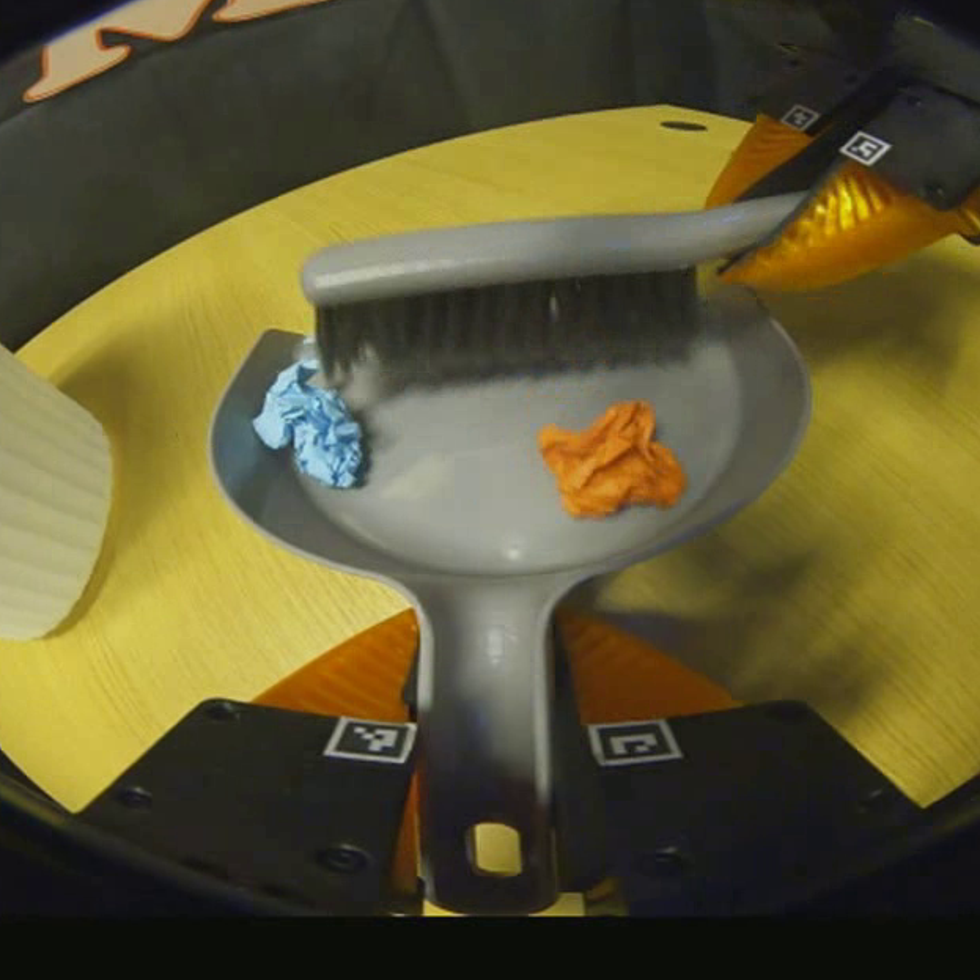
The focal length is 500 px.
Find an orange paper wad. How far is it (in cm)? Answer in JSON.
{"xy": [612, 458], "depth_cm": 16.6}
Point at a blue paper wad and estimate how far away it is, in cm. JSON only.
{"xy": [312, 423], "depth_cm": 18.1}
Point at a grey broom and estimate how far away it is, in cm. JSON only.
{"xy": [523, 254], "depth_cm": 13.0}
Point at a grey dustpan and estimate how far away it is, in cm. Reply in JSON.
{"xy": [505, 499], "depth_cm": 17.4}
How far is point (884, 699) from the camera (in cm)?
11.2
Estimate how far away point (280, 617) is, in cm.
17.1
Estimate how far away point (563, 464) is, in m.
0.173
